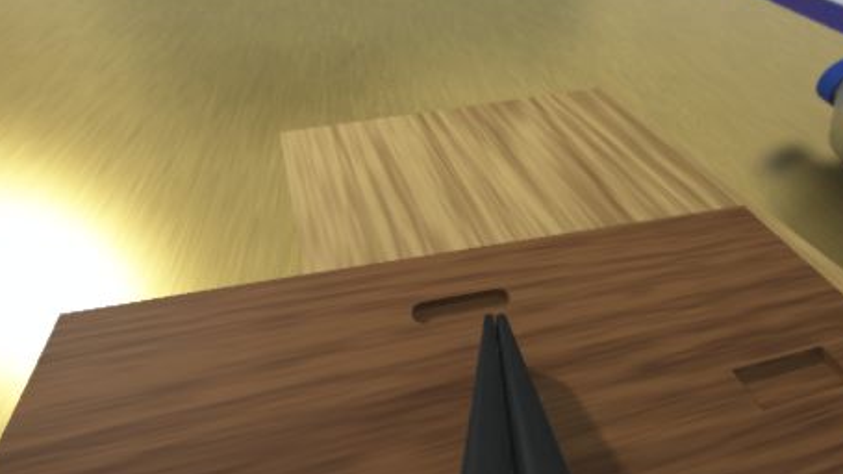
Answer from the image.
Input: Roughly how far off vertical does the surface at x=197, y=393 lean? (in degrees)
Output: 90 degrees
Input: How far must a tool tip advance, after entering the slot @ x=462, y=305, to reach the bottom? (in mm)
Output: 3 mm
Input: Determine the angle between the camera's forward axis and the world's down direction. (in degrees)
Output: 43 degrees
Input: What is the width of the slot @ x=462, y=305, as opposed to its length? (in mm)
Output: 7 mm
